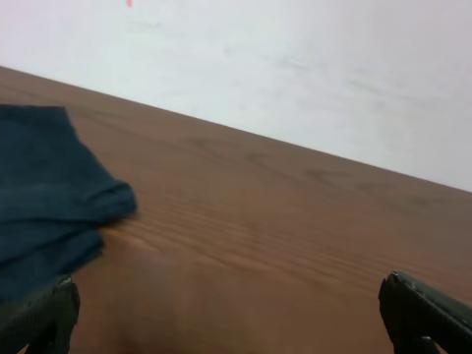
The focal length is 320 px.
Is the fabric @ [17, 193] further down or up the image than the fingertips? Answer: up
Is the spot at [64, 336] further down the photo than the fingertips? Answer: yes
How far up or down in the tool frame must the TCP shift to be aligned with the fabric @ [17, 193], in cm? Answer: down 5.8
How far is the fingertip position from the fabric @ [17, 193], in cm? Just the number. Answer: 25.0
